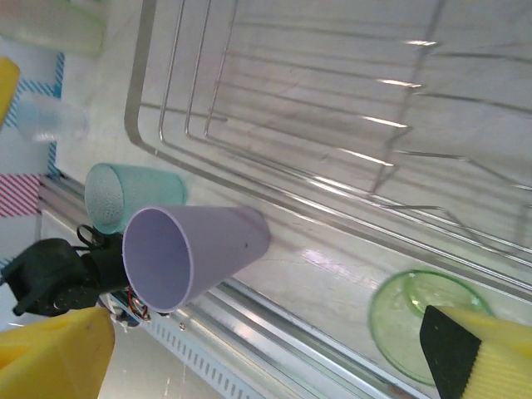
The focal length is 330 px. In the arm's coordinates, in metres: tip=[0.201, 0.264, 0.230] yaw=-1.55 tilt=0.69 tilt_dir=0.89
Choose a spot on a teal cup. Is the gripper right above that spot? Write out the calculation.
Teal cup: pixel (119, 190)
Going straight down, the gripper lands at: (404, 233)
Offset right in the picture ≈ -0.253 m
Offset up in the picture ≈ 0.039 m
Picture right, in the arm's axes = (cos(yaw), sin(yaw)) = (cos(-1.55), sin(-1.55)) = (0.021, -1.000)
Picture up, in the arm's axes = (-sin(yaw), cos(yaw)) = (1.000, 0.021)
Move = offset right × picture right + offset up × picture up = -0.253 × (0.021, -1.000) + 0.039 × (1.000, 0.021) = (0.034, 0.254) m
Target = tip + move = (0.201, 0.264) + (0.034, 0.254) = (0.235, 0.518) m
Distance to move = √(0.034² + 0.254²) = 0.256 m
Lined up (within 0.02 m)? 0.256 ≥ 0.02, so no
